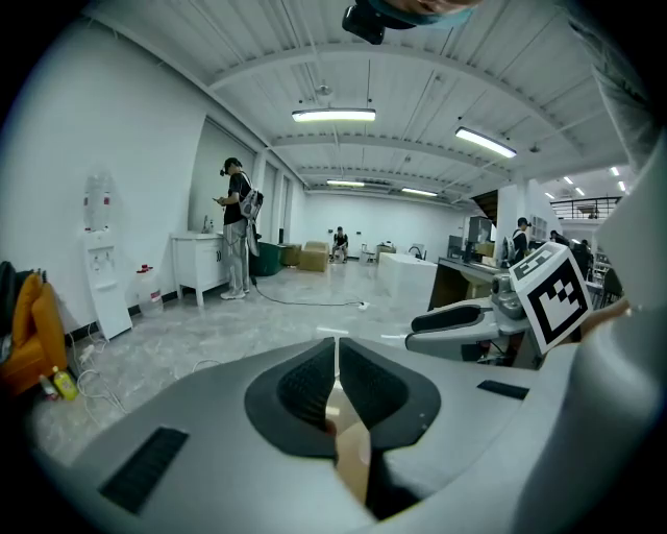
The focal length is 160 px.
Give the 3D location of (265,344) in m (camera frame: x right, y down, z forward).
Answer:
(-0.556, 0.702, 1.132)

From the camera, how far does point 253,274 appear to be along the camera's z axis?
9.759 ft

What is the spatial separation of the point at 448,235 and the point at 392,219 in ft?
7.292

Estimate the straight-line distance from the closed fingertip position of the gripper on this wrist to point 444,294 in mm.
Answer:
1935

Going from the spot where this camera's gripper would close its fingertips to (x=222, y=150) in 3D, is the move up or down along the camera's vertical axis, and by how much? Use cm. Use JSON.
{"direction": "up", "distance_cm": 196.5}

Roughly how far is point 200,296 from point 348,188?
5.146m

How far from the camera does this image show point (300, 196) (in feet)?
17.616

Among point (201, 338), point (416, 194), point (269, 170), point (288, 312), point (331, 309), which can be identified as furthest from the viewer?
point (416, 194)

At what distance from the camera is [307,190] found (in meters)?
5.354

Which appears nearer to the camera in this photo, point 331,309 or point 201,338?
point 201,338

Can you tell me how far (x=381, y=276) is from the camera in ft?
11.188

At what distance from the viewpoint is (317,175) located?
4860mm

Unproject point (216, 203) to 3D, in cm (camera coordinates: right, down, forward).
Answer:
(-198.3, -93.3, 222.4)

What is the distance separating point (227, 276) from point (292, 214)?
3622 mm

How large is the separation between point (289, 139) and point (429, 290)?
13.904ft

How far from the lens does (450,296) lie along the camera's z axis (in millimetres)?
1526

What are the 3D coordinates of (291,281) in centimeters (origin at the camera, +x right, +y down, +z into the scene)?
(-80.7, 42.5, 294.1)

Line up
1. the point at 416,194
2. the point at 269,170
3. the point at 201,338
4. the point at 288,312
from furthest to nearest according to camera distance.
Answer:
the point at 416,194 > the point at 269,170 > the point at 288,312 > the point at 201,338

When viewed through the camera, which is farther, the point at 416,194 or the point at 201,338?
the point at 416,194

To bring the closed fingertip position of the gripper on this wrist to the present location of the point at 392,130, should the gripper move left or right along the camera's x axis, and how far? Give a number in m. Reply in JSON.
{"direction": "right", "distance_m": 1.147}

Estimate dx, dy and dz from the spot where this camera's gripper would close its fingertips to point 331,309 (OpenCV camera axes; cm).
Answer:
(-2.6, 57.8, 180.6)

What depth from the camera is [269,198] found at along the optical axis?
161.00 inches

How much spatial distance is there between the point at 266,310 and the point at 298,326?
0.513 m

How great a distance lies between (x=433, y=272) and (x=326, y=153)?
12.511ft

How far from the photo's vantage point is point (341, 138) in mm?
2880

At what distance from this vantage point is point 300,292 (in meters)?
2.387
